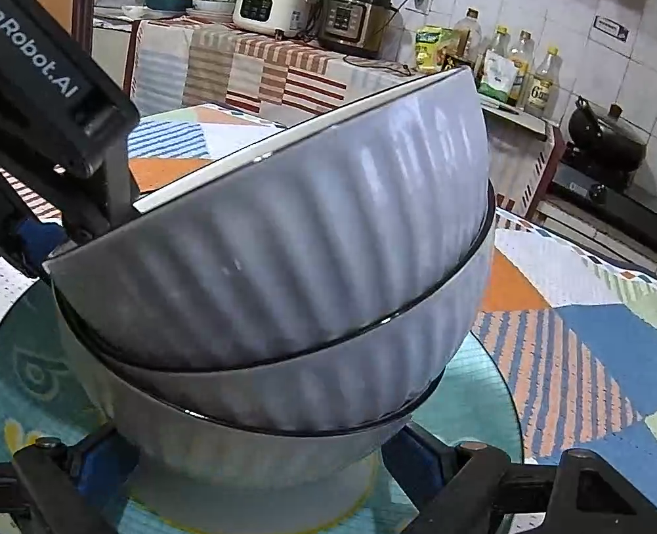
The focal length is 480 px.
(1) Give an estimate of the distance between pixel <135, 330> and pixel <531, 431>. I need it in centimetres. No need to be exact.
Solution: 25 cm.
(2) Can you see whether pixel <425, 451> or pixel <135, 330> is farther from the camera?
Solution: Pixel <425, 451>.
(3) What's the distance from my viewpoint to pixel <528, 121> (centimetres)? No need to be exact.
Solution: 120 cm.
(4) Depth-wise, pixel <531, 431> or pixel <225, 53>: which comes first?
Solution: Pixel <531, 431>.
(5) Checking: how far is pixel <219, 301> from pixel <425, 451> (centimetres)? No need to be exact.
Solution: 6 cm.
